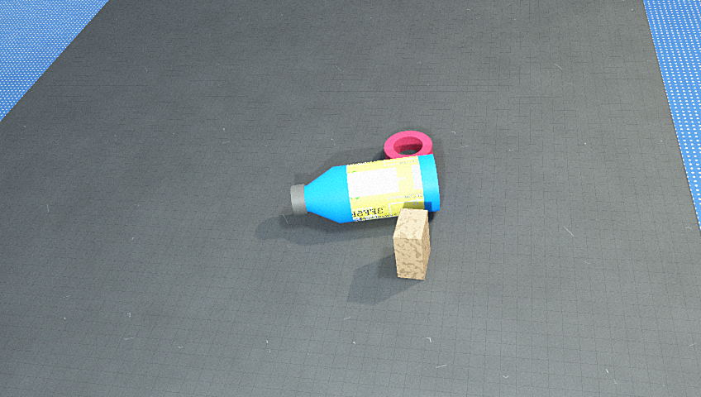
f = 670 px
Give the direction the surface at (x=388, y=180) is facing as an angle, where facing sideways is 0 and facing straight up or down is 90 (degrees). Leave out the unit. 58
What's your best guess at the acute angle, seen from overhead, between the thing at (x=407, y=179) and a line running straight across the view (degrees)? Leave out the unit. 3
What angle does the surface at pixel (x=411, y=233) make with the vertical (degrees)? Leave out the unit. 88
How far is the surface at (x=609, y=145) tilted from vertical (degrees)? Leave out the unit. 90
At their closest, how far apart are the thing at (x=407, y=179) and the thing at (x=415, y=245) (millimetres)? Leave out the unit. 29
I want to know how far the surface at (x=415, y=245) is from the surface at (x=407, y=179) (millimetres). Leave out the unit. 81
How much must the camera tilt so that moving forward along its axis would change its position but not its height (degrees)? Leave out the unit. 43
